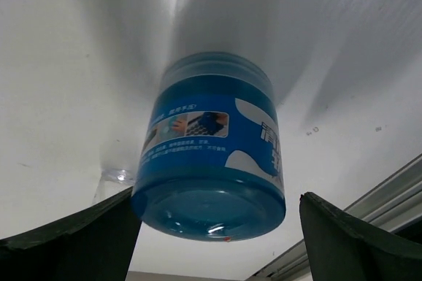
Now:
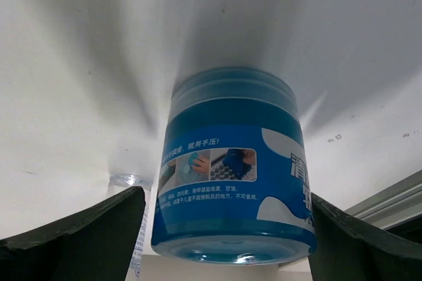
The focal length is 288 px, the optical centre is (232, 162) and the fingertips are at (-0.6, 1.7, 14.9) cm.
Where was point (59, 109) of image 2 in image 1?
[58, 95]
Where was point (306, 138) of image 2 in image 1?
[283, 126]
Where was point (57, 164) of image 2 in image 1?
[52, 155]
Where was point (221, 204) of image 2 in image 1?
[193, 153]
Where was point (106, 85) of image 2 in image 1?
[103, 70]
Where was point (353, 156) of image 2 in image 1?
[331, 151]
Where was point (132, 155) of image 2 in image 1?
[123, 147]
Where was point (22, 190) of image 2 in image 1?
[16, 186]
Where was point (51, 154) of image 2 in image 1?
[47, 144]
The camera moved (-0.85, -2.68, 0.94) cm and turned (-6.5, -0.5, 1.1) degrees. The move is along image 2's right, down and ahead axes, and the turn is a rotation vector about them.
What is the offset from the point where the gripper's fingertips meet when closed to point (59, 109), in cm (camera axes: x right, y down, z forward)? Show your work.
Same point in image 1: (58, 95)
Lens distortion: small
Corrected for the turn = (58, 95) rotated by (6.5, 0.5, -1.1) degrees = (54, 63)
Parallax in y = 63 - 109 = -46 px
Pixels from centre = 63 - 162 = -99 px
Depth = (focal length × move down - pixels from centre × move ahead) / parallax = (288 × (-2.68) - (-99) × 0.94) / (-46) = (-771.84 - (-93.06)) / (-46) = -678.78 / (-46) = 14.8 cm
Right of the camera = (x - centre x) × depth / focal length = (59 - 232) × 14.8 / 288 = -8.9 cm
Down from the camera = (y - centre y) × depth / focal length = (109 - 162) × 14.8 / 288 = -2.7 cm
Offset = (right, down, depth) - fingertips = (-8.9, -2.7, 14.8) - (-0.6, 1.7, 14.9) = (-8.3, -4.4, -0.1) cm
If I closed now, would that point be between the fingertips? no
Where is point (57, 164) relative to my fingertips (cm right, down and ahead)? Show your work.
Same point in image 1: (52, 155)
Lens distortion: small
Corrected for the turn = (52, 155) rotated by (6.5, 0.5, -1.1) degrees = (54, 126)
Parallax in y = 126 - 164 = -38 px
Pixels from centre = 126 - 162 = -36 px
Depth = (focal length × move down - pixels from centre × move ahead) / parallax = (288 × (-2.68) - (-36) × 0.94) / (-38) = (-771.84 - (-33.84)) / (-38) = -738 / (-38) = 19.4 cm
Right of the camera = (x - centre x) × depth / focal length = (57 - 232) × 19.4 / 288 = -11.8 cm
Down from the camera = (y - centre y) × depth / focal length = (164 - 162) × 19.4 / 288 = 0.1 cm
Offset = (right, down, depth) - fingertips = (-11.8, 0.1, 19.4) - (-0.6, 1.7, 14.9) = (-11.2, -1.6, 4.5) cm
If I closed now, would that point be between the fingertips? no
